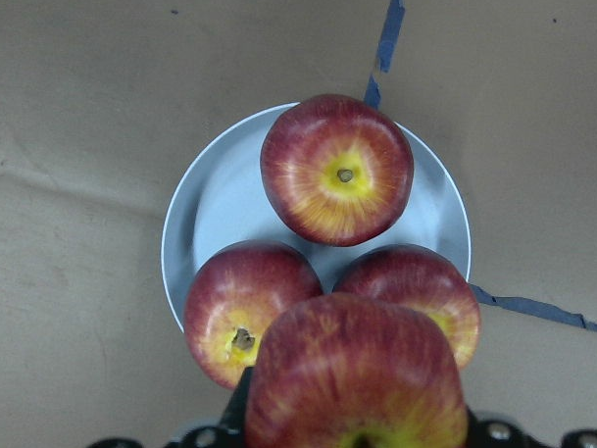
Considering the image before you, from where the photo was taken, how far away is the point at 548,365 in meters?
0.30

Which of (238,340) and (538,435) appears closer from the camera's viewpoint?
(238,340)

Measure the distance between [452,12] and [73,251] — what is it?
0.911 feet

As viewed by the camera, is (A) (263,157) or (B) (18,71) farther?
(B) (18,71)

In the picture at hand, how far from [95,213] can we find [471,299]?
0.23m

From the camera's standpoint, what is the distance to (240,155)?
277 millimetres

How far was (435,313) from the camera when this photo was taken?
0.733ft

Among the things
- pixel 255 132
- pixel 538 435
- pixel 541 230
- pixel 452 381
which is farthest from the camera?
pixel 538 435

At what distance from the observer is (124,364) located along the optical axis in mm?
301

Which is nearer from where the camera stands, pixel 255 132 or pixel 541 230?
pixel 255 132

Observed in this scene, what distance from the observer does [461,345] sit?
227 millimetres

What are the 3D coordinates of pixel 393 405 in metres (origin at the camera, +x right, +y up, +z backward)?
(0.022, -0.042, -0.105)

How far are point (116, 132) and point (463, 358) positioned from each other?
0.779ft

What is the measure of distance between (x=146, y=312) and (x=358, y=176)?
17.0 centimetres

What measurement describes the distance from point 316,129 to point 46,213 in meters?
0.19

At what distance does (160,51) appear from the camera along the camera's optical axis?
0.901 feet

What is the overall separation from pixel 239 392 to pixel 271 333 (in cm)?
2.2

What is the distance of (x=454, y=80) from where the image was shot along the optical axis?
0.913 ft

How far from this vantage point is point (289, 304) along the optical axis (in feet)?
0.75

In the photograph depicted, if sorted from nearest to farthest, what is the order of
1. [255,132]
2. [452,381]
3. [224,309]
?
[452,381] < [224,309] < [255,132]

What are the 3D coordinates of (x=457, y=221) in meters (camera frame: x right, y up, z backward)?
(0.096, 0.002, -0.273)

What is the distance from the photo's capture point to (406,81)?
0.28 metres

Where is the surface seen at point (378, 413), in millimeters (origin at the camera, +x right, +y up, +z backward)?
(19, -44, -105)
